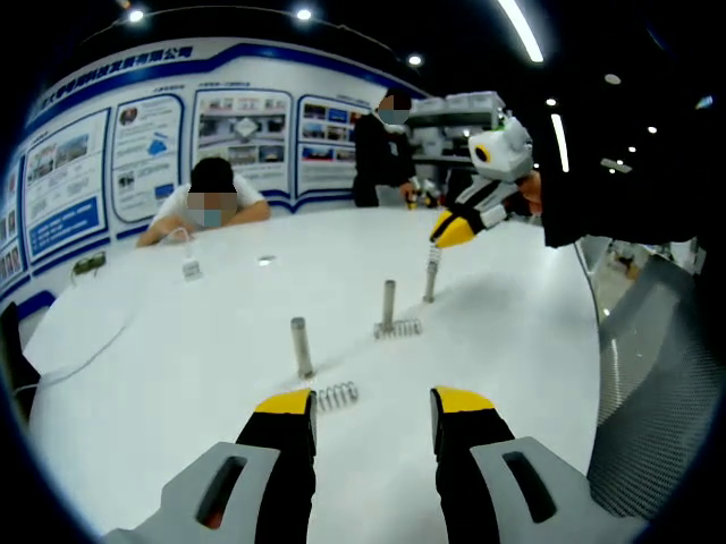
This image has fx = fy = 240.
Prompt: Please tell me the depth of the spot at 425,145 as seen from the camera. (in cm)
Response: 242.2cm.

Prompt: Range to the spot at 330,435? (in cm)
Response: 14.4cm.

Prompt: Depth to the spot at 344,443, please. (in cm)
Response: 13.8cm.

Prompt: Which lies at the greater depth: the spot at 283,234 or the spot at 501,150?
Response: The spot at 283,234.

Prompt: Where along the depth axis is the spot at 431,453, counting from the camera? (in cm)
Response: 12.9cm.

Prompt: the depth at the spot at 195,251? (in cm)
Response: 55.1cm.

